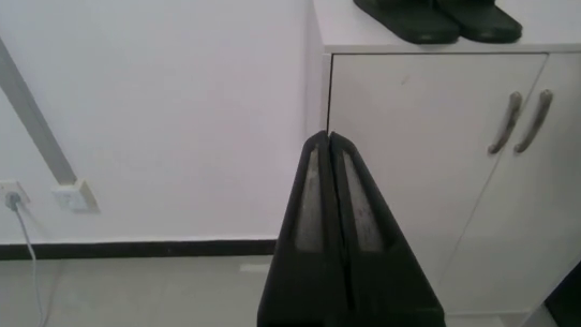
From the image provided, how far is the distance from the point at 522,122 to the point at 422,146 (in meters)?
0.124

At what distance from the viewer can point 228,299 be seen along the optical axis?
2.889 feet

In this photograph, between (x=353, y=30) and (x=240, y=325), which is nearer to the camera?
(x=353, y=30)

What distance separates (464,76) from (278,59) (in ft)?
1.120

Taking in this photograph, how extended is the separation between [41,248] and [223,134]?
62.4 cm

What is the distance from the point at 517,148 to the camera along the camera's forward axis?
16.93 inches

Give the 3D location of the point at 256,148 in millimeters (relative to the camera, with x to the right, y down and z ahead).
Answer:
(-71, -32, 740)

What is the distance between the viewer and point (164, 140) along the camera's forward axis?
72.2cm

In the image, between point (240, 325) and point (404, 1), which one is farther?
point (240, 325)

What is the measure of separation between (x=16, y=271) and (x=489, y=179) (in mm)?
1131

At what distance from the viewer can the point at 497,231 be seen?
0.543 meters

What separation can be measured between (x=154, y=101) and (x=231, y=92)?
0.147 meters

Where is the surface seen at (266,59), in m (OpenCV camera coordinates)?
(-0.043, -0.186, 0.617)

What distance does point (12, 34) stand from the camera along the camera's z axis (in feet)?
1.897

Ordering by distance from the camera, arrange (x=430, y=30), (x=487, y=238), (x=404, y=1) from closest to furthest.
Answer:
1. (x=430, y=30)
2. (x=404, y=1)
3. (x=487, y=238)

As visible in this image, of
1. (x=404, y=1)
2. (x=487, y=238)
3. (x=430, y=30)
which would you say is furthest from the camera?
(x=487, y=238)

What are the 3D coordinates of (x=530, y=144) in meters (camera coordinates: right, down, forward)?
(0.302, -0.024, 0.420)

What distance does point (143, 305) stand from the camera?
872 millimetres

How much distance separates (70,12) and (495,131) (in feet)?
2.173

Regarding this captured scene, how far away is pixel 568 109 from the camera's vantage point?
0.401 m

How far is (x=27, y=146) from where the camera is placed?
71.8cm

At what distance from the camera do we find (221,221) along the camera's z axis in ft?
2.910

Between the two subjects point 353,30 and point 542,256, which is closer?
point 353,30
